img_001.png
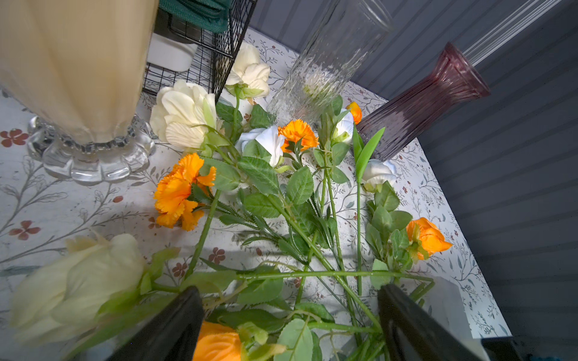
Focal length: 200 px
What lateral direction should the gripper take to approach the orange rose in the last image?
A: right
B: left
A
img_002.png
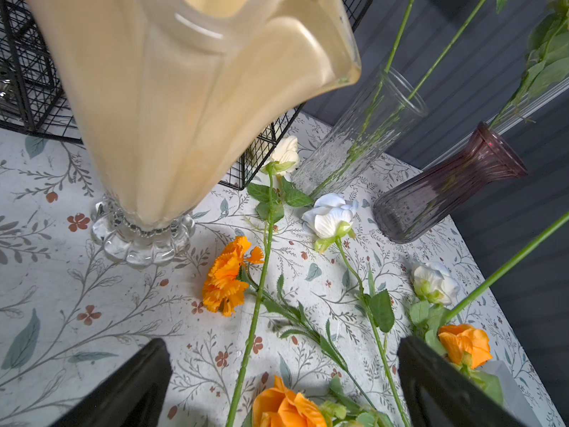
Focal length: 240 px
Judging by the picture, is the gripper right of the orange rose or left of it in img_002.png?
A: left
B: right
A
